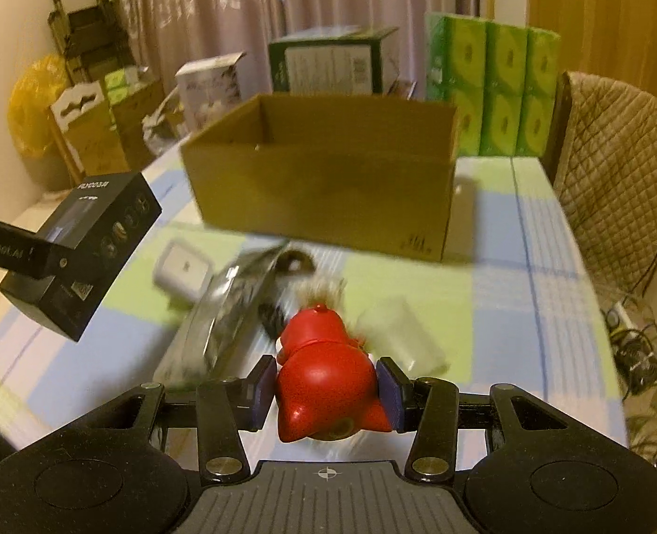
Tell me the distance between the camera and the translucent plastic case at pixel (402, 331). Answer: 299 mm
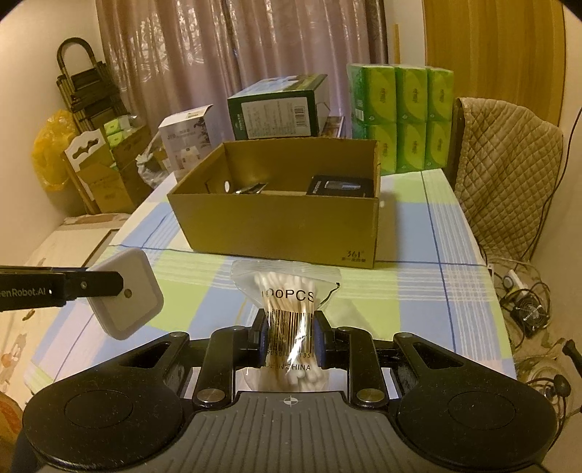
Tell me the distance between the camera and the surface at (99, 108). Answer: 1418 mm
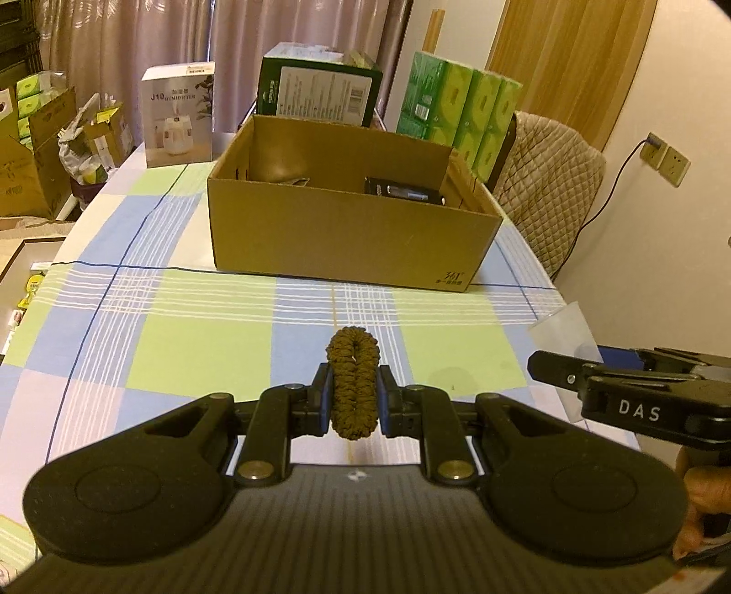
Tell me the distance between the camera and the open cardboard box at pixel (347, 238). Answer: 380 mm
